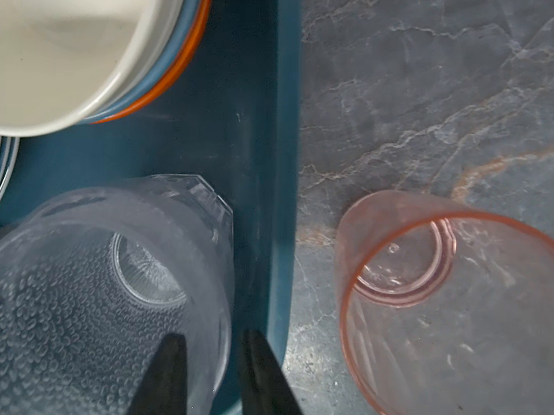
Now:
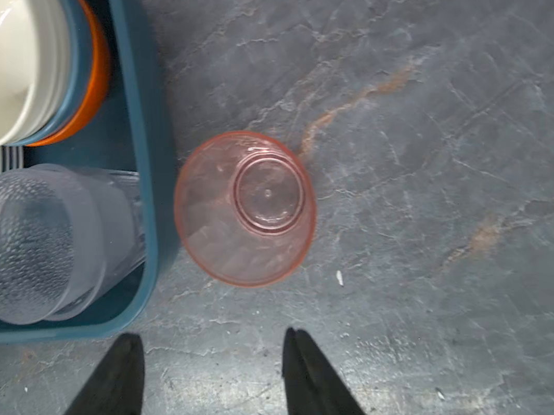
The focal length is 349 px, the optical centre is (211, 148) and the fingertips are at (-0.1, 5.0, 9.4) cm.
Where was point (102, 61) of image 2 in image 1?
[207, 5]
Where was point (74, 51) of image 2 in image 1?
out of view
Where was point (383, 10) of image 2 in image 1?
out of view
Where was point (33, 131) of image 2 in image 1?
[92, 115]
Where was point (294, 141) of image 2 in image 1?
[442, 186]
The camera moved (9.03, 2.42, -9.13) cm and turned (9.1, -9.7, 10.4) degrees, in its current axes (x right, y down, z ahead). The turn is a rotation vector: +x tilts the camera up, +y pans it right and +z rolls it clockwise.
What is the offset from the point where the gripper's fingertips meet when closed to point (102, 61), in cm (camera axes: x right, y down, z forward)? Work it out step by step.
Same point in image 1: (207, 5)
Lens distortion: small
With the camera's turn undone = (207, 5) rotated by (-9.1, 9.7, -10.4) degrees = (245, 63)
Shift in x = 245 - 102 = 143 px
Pixels from centre = 245 - 211 = 34 px
Depth = (focal length × move right - pixels from centre × move ahead) / shift = (349 × 9.03 - 34 × (-9.13)) / 143 = (3151.47 - (-310.42)) / 143 = 3461.89 / 143 = 24.2 cm
Right of the camera ≈ -7.6 cm
Down from the camera ≈ -5.7 cm
Offset = (right, down, depth) - fingertips = (-7.6, -5.7, 24.2) - (-0.1, 5.0, 9.4) = (-7.5, -10.7, 14.8) cm
Between the fingers? no
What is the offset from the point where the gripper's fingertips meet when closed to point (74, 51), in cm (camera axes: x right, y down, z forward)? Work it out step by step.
Same point in image 1: out of view, so can't triangulate
Estimated depth ≈ 21.0 cm
Right of the camera ≈ -8.3 cm
Down from the camera ≈ -5.5 cm
Offset = (right, down, depth) - fingertips = (-8.3, -5.5, 21.0) - (-0.1, 5.0, 9.4) = (-8.2, -10.5, 11.6) cm
Between the fingers? no
